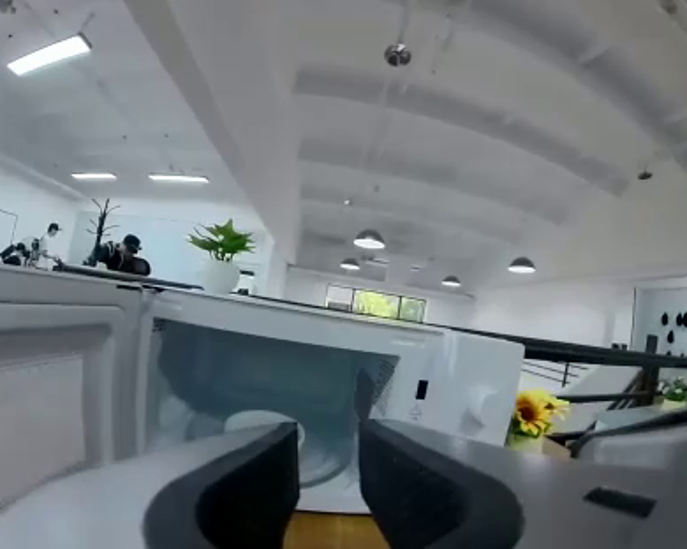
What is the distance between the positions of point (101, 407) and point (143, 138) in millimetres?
4650

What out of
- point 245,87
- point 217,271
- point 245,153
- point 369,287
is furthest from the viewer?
point 369,287

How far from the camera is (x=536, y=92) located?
91.66 inches

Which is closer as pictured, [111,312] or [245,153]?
[111,312]

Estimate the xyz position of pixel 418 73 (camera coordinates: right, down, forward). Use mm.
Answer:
(831, -2204, 2515)

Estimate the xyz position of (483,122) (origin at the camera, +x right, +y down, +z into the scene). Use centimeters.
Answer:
(180.3, -197.4, 301.5)

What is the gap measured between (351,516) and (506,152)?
14.453 ft

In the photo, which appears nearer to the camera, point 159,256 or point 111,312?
point 111,312

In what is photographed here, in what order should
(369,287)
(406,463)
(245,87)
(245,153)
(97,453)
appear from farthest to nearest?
1. (369,287)
2. (245,153)
3. (245,87)
4. (97,453)
5. (406,463)

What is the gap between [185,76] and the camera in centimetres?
115.6

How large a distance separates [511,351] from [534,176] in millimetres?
4735

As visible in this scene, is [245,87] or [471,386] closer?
[471,386]

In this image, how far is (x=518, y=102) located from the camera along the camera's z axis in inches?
101.11

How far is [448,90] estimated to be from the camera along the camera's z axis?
8.775 ft

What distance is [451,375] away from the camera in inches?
9.87

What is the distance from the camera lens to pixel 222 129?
1678 mm

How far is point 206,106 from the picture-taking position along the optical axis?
1.423m

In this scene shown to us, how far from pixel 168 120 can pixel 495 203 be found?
5383 millimetres

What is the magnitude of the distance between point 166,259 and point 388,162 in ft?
13.603

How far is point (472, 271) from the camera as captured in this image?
615.7 cm

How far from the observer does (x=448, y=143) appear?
11.467ft

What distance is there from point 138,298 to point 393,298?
19.809 feet

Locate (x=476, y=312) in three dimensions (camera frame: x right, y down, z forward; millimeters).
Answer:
(3367, 919, 6330)
